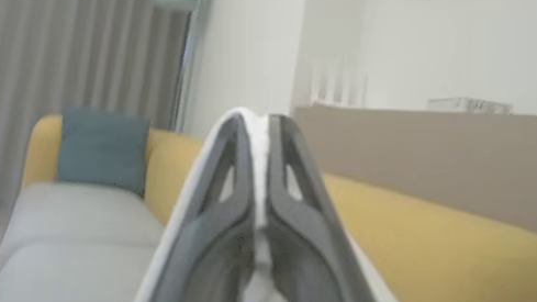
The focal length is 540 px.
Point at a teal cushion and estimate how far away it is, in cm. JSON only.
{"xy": [101, 135], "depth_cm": 283.8}
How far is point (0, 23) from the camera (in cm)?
350.6
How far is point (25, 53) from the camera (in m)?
3.560
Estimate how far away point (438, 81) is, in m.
1.717
